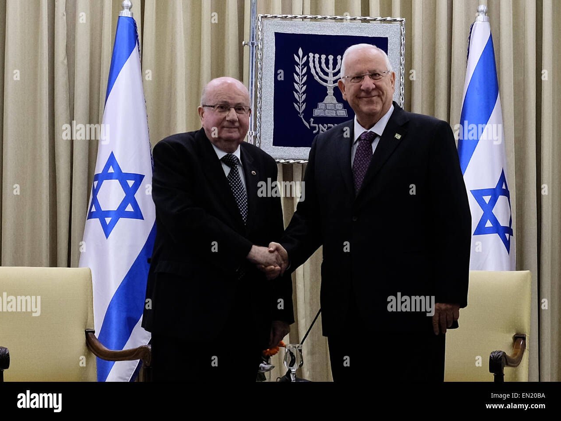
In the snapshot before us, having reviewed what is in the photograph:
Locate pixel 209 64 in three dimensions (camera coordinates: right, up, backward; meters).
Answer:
(-0.50, 1.02, -4.44)

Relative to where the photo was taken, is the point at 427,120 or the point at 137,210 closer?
the point at 427,120

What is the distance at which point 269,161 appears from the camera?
2965 mm

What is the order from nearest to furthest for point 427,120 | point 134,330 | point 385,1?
point 427,120
point 134,330
point 385,1

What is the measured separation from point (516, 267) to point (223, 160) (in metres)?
2.79

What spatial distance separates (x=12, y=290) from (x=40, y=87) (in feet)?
5.09

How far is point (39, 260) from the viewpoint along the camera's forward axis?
4.28 metres

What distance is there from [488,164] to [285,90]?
4.84 feet

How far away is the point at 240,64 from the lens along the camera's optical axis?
4.56m

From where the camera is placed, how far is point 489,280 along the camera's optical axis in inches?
150

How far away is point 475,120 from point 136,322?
2.63m

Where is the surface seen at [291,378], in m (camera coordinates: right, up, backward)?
(0.05, -0.83, -3.13)

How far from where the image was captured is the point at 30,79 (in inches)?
170

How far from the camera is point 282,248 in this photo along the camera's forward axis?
2.68 meters

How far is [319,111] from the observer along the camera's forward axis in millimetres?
4457

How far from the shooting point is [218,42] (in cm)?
458

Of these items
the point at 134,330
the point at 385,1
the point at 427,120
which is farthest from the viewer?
the point at 385,1

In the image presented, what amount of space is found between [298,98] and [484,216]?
4.92 ft

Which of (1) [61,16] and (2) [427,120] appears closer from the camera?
(2) [427,120]

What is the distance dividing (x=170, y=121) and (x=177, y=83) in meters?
0.27

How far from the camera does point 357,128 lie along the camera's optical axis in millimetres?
2736

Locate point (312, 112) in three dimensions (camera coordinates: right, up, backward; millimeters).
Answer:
(223, 685, -4457)
